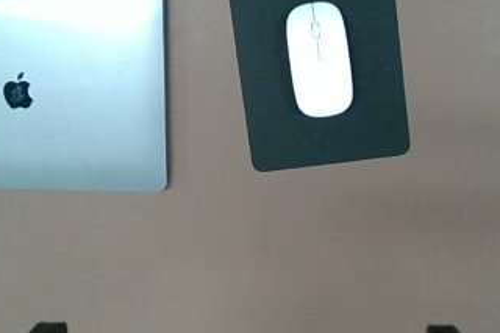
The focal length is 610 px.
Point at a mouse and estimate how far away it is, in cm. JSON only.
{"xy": [316, 25], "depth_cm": 58.4}
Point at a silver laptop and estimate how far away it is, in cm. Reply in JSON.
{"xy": [10, 85], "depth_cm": 61.4}
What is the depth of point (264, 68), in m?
0.614
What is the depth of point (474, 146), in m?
0.625
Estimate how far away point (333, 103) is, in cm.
60.1
